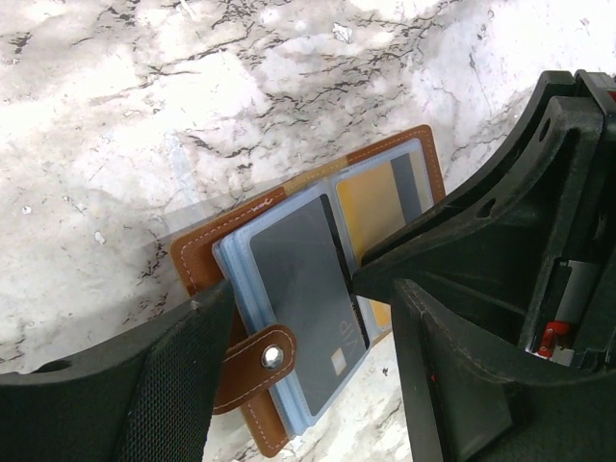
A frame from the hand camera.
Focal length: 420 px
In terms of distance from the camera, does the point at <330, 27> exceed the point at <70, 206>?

Yep.

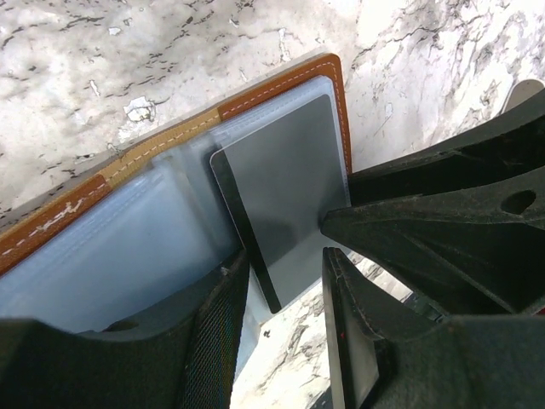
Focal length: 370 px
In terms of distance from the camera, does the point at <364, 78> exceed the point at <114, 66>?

Yep.

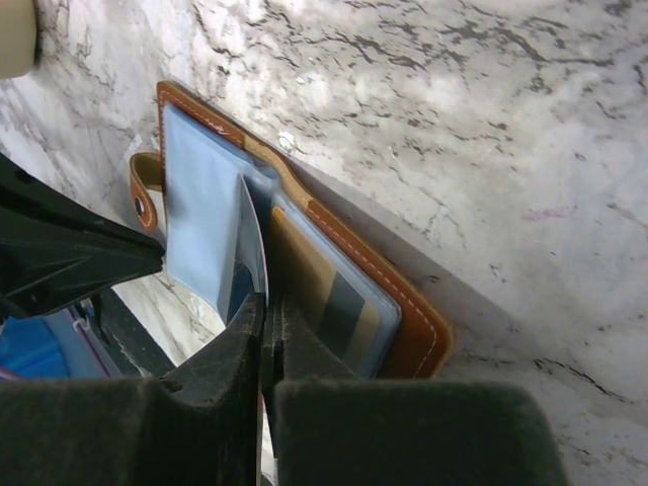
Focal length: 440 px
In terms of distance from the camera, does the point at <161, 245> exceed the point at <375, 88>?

Yep.

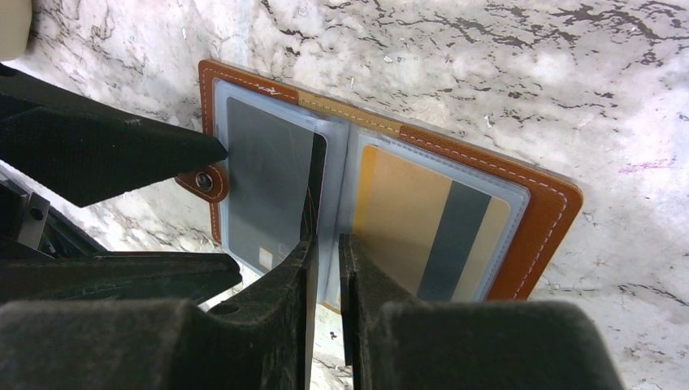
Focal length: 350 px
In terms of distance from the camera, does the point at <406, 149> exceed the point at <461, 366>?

Yep.

